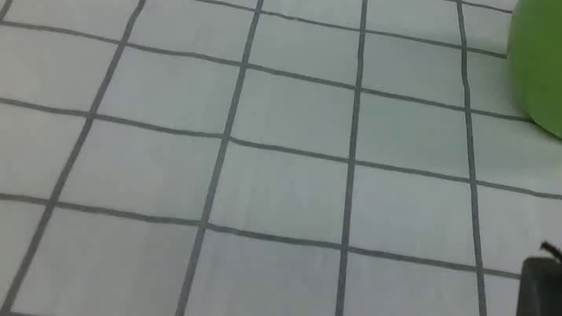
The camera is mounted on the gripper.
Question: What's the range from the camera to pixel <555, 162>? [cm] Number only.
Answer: 29

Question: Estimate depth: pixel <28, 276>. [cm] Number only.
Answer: 23

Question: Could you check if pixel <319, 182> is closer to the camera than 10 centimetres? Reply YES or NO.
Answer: NO

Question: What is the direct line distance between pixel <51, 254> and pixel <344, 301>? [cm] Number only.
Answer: 10

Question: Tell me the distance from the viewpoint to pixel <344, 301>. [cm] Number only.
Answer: 24

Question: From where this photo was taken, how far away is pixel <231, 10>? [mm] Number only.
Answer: 332

